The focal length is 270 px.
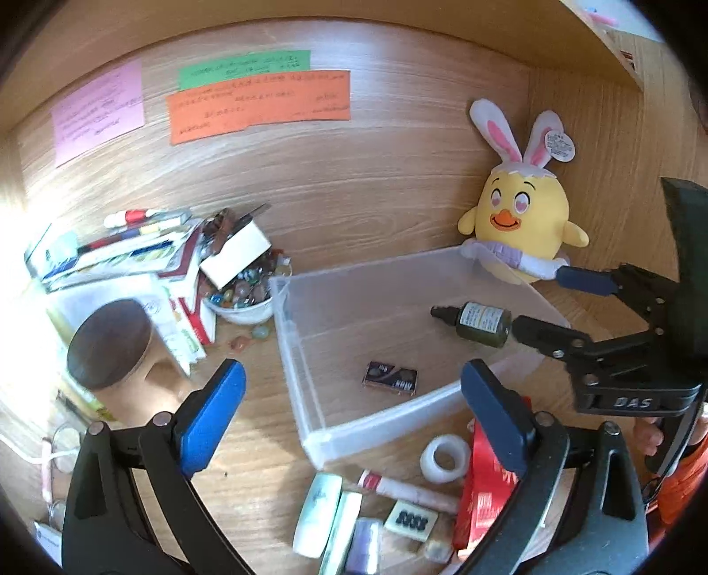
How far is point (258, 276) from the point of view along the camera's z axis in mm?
283

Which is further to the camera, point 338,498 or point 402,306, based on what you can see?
point 402,306

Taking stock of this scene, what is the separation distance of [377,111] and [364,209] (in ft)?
0.441

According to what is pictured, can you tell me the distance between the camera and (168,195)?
25.2 centimetres

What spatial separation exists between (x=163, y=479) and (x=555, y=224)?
411 mm

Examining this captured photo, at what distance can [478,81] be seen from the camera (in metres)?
0.280

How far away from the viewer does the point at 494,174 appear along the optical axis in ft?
1.100

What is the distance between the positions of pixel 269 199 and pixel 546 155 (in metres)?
0.392

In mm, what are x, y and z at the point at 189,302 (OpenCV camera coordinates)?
(-163, 15, 232)

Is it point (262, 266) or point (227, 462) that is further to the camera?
point (262, 266)

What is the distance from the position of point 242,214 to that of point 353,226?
150mm

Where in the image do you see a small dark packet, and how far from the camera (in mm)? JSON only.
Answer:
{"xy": [391, 376], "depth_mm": 244}

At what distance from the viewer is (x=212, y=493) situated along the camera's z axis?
5.99 inches

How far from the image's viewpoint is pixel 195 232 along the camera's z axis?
0.253 metres

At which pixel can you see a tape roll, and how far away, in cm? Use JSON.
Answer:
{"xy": [444, 458], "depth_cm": 18.6}

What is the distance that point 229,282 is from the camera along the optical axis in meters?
0.266

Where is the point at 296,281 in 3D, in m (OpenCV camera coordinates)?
(-0.055, -0.005, 0.258)

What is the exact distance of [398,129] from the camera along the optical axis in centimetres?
30.4

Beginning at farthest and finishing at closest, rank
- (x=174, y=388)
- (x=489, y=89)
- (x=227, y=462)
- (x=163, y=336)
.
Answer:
(x=489, y=89) → (x=163, y=336) → (x=227, y=462) → (x=174, y=388)
